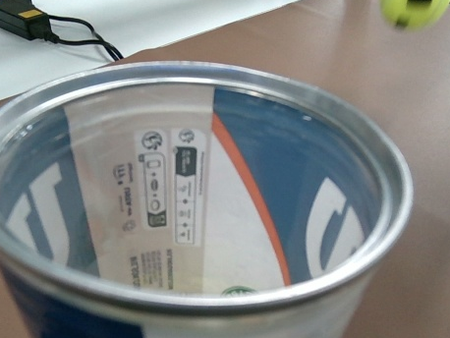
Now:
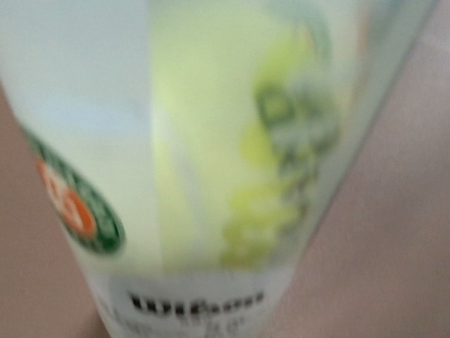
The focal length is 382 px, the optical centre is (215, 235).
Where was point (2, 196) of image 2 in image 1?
out of view
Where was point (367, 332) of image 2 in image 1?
out of view
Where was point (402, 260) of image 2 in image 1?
out of view
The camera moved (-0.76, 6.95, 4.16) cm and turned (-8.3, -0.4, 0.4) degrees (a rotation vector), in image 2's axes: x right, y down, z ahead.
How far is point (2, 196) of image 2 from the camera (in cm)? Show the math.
Match in image 1: out of view, so can't triangulate
Depth by eye ≈ 21.3 cm
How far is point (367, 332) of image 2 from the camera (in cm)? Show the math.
Match in image 1: out of view, so can't triangulate
Depth by eye ≈ 18.5 cm
